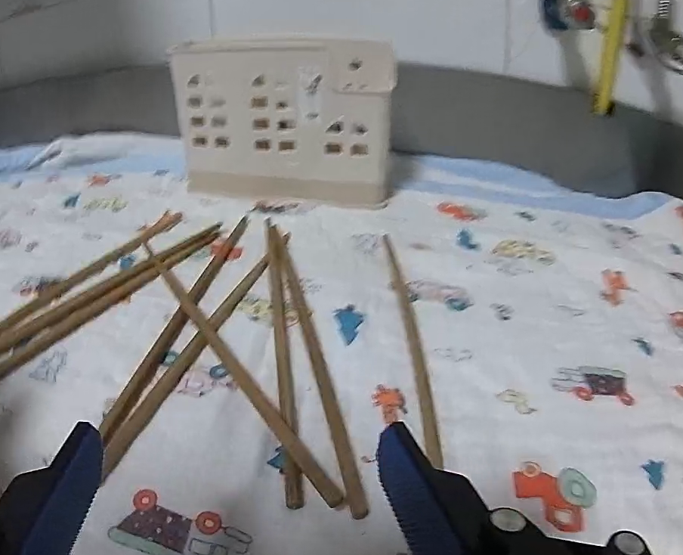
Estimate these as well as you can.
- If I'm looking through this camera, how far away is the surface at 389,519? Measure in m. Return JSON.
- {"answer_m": 0.175}
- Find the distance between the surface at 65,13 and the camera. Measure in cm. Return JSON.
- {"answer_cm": 44.8}
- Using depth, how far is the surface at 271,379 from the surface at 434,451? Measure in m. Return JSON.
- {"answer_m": 0.092}
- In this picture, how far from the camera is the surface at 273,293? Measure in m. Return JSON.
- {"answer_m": 0.296}
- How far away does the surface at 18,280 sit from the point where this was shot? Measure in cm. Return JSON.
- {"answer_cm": 29.7}
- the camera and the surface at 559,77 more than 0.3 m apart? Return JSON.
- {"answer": true}
